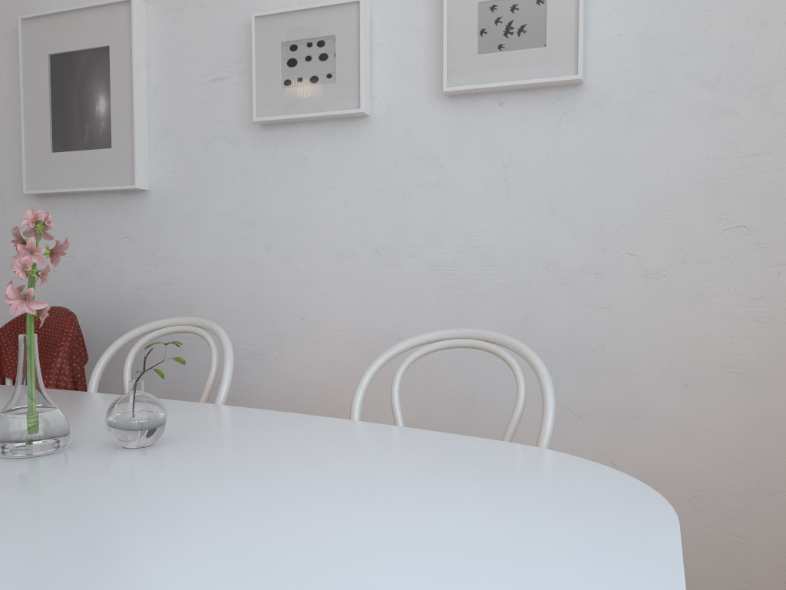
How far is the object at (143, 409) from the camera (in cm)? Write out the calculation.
Endpoints: (152, 342), (131, 448)
Real span: about 16.1 cm
Span in pixels = sqrt((152 - 131)^2 + (448 - 342)^2) = 108 px
Focal length: about 680 px
Depth = focal length * real span / span in pixels = 680 * 16.1 / 108 = 101.4 cm
